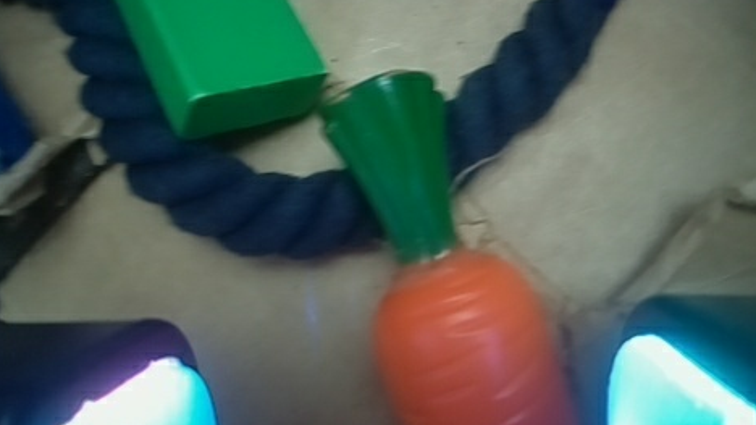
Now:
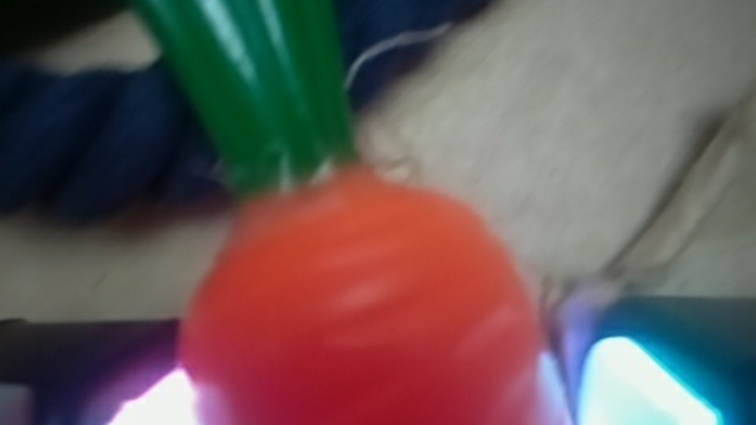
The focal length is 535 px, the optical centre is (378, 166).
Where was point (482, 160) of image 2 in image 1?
[531, 222]
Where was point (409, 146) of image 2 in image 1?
[485, 212]
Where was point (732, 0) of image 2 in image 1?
[705, 116]
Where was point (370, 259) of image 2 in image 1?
[469, 294]
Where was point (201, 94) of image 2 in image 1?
[382, 206]
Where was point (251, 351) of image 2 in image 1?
[413, 335]
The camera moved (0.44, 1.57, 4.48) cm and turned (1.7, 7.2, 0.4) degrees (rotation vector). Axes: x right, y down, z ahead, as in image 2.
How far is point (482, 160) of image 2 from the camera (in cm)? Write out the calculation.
Same point in image 1: (531, 222)
Lens distortion: small
With the camera's turn undone = (531, 222) rotated by (-1.7, -7.2, -0.4) degrees = (461, 236)
Disparity in y = 236 - 160 = 76 px
Pixels from centre = 236 - 166 = 70 px
Depth = (focal length * move down - pixels from centre * move ahead) / disparity = (535 * 1.57 - 70 * 4.48) / 76 = (839.95 - 313.6) / 76 = 526.35 / 76 = 6.9 cm
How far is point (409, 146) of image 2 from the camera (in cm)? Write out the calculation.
Same point in image 1: (485, 212)
Lens distortion: small
With the camera's turn undone = (485, 212) rotated by (-1.7, -7.2, -0.4) degrees = (417, 227)
Disparity in y = 227 - 146 = 81 px
Pixels from centre = 227 - 166 = 61 px
Depth = (focal length * move down - pixels from centre * move ahead) / disparity = (535 * 1.57 - 61 * 4.48) / 81 = (839.95 - 273.28) / 81 = 566.67 / 81 = 7.0 cm
